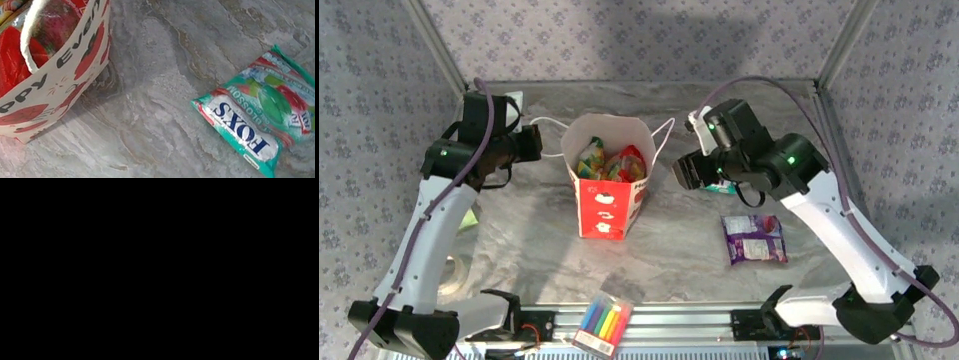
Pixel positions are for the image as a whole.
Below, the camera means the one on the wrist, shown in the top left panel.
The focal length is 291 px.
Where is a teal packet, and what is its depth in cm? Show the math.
Location: (271, 109)
Endpoints: (242, 70), (296, 143)
Apparent span = sqrt((296 - 242)^2 + (143 - 70)^2) = 91 px
Physical span ≈ 11.1 cm
Depth = focal length * physical span / apparent span = 291 * 11.1 / 91 = 35.5 cm
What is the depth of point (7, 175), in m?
0.392
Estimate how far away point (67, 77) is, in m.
0.226
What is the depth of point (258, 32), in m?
0.425
